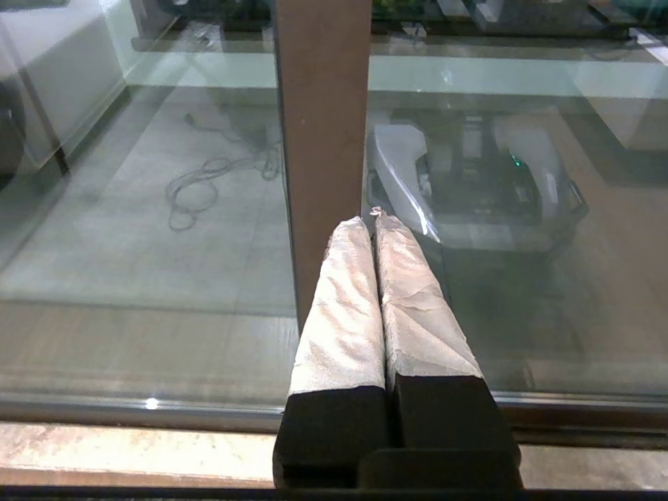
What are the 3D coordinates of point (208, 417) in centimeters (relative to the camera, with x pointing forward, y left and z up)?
(93.4, 26.4, -35.0)

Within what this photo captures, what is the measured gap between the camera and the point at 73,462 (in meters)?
0.902

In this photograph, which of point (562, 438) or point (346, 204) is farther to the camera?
point (562, 438)

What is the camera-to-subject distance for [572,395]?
0.952m

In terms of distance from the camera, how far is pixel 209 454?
0.913 m

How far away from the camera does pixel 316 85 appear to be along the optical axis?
403 mm

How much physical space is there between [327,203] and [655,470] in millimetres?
936

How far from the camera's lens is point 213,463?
90.1cm

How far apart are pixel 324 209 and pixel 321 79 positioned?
0.157 meters

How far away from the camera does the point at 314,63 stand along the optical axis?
388 millimetres

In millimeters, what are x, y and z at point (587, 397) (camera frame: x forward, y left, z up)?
(948, -537, -312)

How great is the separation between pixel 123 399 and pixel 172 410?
0.105 m

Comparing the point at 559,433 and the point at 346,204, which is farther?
the point at 559,433

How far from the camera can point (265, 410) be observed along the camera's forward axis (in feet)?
3.005

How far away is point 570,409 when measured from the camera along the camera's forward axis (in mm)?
925

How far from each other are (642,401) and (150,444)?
3.343 feet

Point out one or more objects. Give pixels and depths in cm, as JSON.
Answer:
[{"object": "floor track", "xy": [92, 407], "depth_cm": 93.5}]
